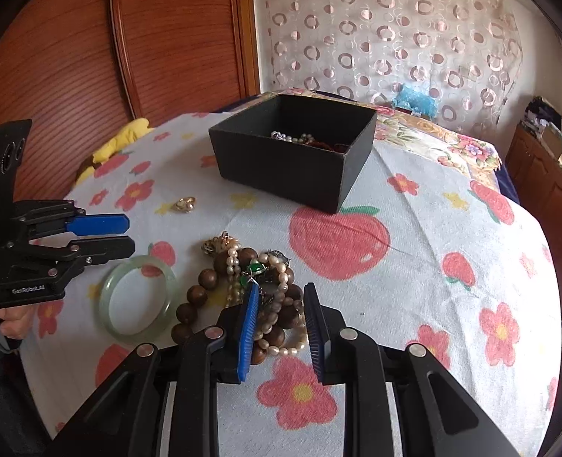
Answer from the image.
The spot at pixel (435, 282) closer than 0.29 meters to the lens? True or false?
True
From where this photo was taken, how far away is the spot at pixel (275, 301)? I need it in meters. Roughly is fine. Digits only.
0.12
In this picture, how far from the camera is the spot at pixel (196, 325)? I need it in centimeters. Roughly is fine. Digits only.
13
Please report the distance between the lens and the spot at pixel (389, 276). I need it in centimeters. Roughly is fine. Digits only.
14
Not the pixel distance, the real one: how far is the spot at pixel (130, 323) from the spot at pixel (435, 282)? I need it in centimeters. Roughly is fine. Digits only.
22
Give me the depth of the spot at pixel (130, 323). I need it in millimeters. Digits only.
126
